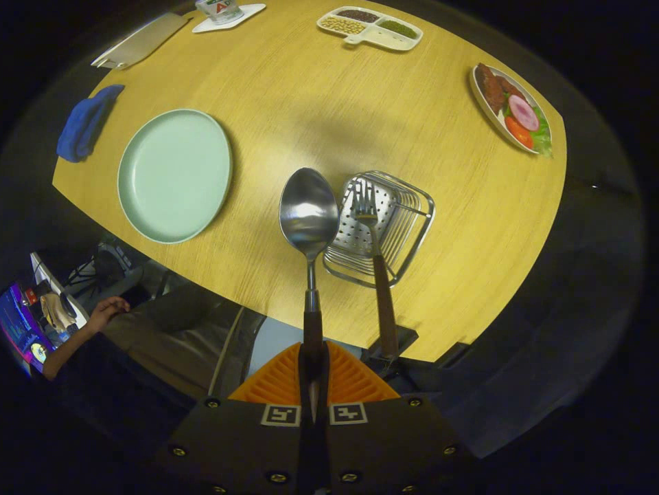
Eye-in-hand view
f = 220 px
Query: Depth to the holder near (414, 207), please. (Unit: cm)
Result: 27.2 cm
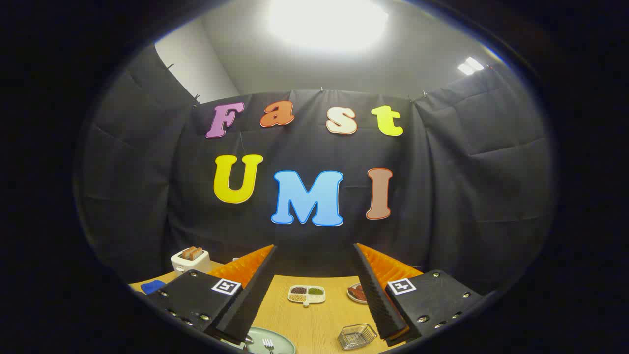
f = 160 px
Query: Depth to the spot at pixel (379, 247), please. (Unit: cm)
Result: 70.8 cm
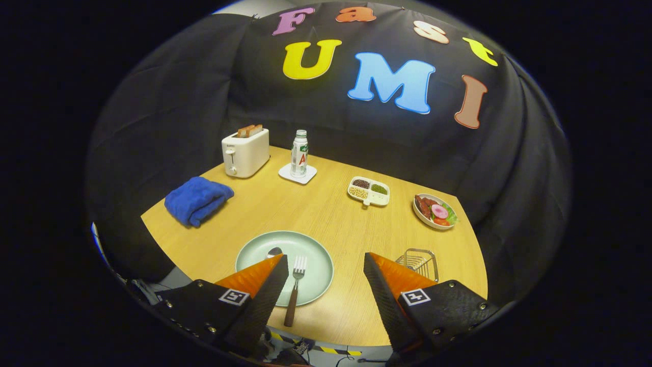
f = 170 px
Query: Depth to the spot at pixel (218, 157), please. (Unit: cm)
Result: 93.1 cm
